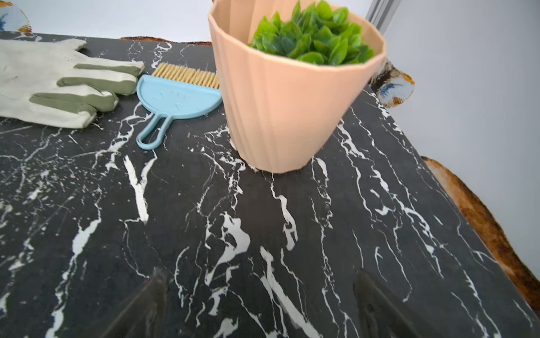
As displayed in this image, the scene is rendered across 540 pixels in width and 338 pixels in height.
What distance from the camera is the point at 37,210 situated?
0.542ft

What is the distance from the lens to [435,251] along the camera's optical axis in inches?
7.35

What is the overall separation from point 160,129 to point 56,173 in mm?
102

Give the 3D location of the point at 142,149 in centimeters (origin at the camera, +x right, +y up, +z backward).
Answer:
(-13.5, 2.3, -21.4)

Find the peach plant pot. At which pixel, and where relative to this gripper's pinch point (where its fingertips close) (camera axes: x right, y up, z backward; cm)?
[288,108], offset (1.8, 9.2, -3.7)

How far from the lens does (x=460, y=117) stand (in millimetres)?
252

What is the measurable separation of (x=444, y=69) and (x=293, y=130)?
0.287 metres

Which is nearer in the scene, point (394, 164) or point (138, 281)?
point (138, 281)

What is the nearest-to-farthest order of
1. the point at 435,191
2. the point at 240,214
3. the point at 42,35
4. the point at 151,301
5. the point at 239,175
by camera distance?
the point at 151,301 → the point at 240,214 → the point at 239,175 → the point at 435,191 → the point at 42,35

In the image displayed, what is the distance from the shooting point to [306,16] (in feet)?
0.545

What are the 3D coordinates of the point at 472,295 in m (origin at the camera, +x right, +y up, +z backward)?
(0.187, -0.102, -0.168)

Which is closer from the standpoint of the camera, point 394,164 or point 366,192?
point 366,192

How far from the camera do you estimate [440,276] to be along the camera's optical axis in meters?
0.174

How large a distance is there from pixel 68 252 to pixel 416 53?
50.0cm

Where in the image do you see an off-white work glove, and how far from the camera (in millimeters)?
[52,84], 246 millimeters

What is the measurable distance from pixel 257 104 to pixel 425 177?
0.242 metres

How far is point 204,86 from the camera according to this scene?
27.7 centimetres

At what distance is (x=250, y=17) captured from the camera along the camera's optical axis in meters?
0.180

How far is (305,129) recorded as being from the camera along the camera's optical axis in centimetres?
14.9
